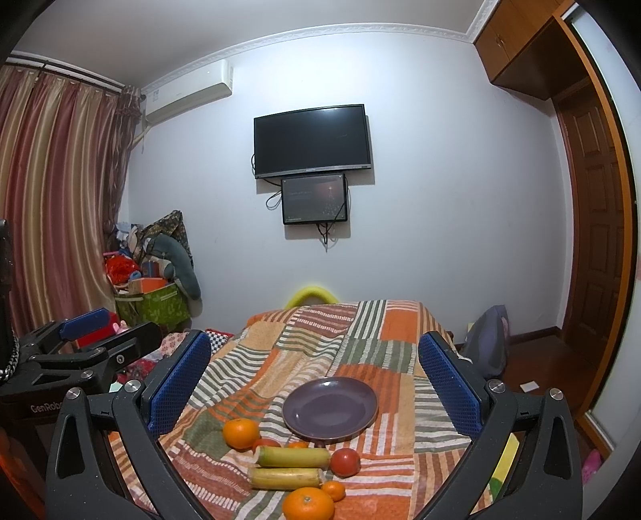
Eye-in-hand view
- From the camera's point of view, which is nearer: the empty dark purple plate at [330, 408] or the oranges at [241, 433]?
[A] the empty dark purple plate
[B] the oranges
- [B]
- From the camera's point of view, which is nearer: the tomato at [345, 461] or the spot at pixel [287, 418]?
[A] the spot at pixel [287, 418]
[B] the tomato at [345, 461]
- [B]
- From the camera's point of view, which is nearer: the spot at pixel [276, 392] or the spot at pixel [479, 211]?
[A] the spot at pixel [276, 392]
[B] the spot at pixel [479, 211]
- [A]
